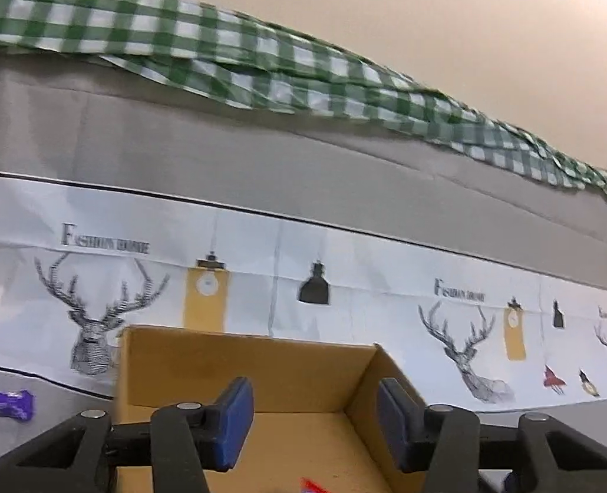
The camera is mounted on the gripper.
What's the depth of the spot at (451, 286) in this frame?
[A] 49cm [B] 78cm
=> B
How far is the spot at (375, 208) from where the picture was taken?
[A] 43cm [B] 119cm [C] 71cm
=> C
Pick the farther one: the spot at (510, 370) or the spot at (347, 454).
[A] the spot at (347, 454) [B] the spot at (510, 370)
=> B
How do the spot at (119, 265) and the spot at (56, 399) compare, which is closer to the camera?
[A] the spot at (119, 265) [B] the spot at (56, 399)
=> B
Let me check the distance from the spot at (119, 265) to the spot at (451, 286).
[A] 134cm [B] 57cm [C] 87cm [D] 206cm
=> B
